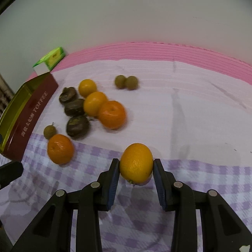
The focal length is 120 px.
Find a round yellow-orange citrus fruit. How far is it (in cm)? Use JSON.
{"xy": [136, 163], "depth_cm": 10.4}
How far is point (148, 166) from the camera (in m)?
0.106
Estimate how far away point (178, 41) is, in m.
0.304
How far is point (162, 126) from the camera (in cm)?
16.2
